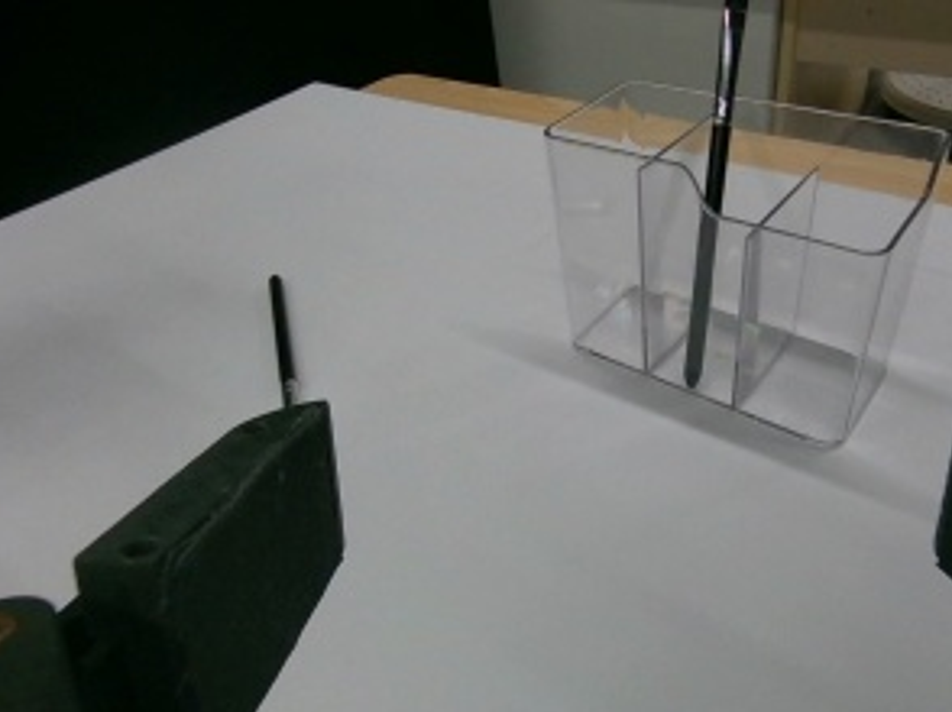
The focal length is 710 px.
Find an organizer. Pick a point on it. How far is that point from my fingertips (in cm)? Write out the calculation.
Where the fingertips would meet: pixel (630, 429), depth ≈ 11.2 cm
Organizer: pixel (820, 218), depth ≈ 27.1 cm
Forward = object depth − fingertip depth = 27.1 − 11.2 = 15.9 cm
Right of the fingertips ≈ 8.6 cm
Down from the fingertips ≈ -7.2 cm
Total distance = √(forward² + right² + down²) = √(15.9² + 8.6² + (-7.2)²) = 19.5 cm
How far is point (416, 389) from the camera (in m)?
0.313
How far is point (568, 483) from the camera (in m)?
0.265
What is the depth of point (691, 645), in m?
0.213
